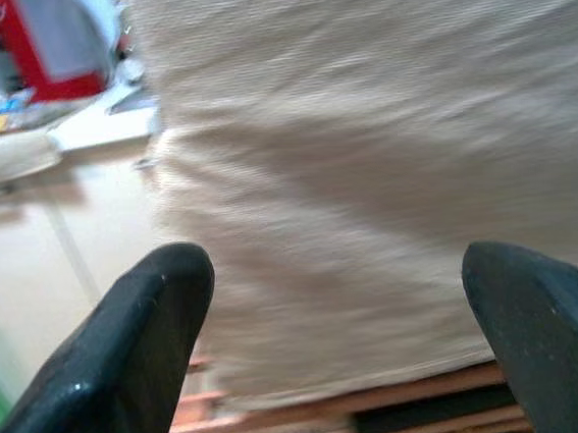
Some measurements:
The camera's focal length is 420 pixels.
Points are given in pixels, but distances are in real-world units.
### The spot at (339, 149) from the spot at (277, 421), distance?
~0.242 m

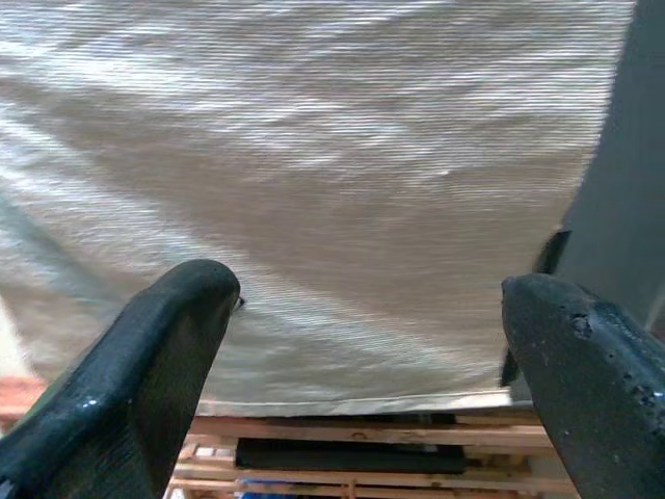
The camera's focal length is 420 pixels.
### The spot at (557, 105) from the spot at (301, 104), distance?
~0.113 m

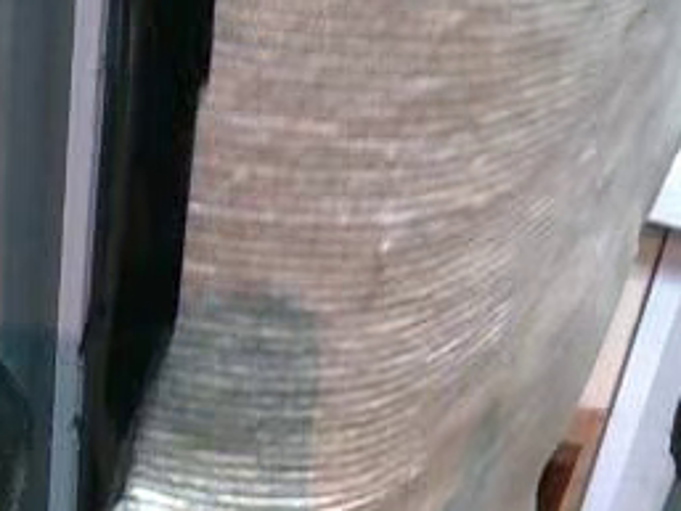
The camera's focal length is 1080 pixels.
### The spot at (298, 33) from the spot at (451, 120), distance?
~0.021 m

